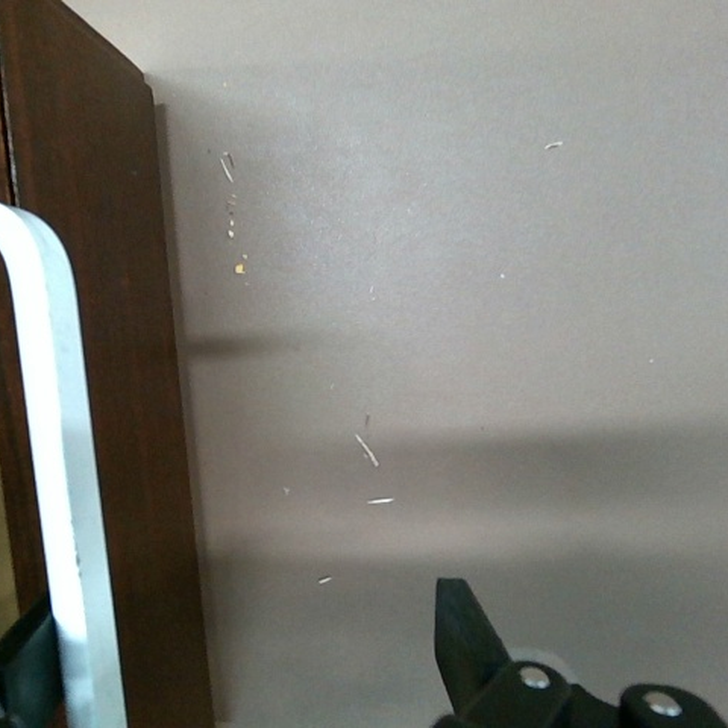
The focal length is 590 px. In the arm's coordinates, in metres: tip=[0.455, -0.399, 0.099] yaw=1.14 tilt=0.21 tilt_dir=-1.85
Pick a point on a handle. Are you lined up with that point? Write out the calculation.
Handle: pixel (55, 457)
Spot straight below the gripper: (326, 478)
Gap right in the image ≈ -0.031 m
Gap up in the image ≈ 0.049 m
Image right, in the arm's axes = (cos(yaw), sin(yaw)) = (cos(1.14), sin(1.14)) = (0.418, 0.909)
Image up, in the arm's axes = (-sin(yaw), cos(yaw)) = (-0.909, 0.418)
Move = gap right × image right + gap up × image up = -0.031 × (0.418, 0.909) + 0.049 × (-0.909, 0.418) = (-0.057, -0.008) m
Goal = tip + move = (0.455, -0.399) + (-0.057, -0.008) = (0.398, -0.407) m
Distance to move = √((-0.057)² + (-0.008)²) = 0.058 m
Lined up (within 0.02 m)? 0.058 ≥ 0.02, so no
